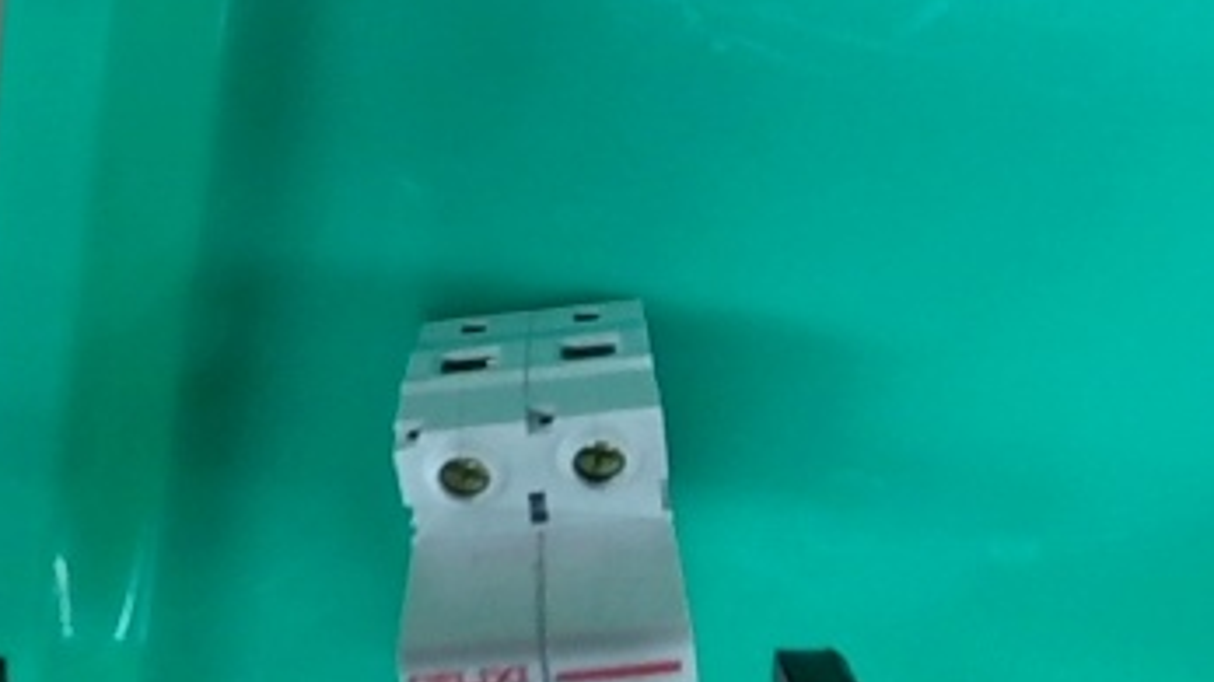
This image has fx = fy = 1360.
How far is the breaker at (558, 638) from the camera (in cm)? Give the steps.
True size ≈ 3.4 cm
Endpoints: (401, 656), (687, 625)
Apparent size = √((687 - 401)² + (656 - 625)²) = 288 px
Distance from the camera = focal length · true size / apparent size = 1360 · 3.4 / 288 = 16.1 cm
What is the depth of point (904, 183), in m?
0.206
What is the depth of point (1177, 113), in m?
0.201
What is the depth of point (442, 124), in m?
0.207
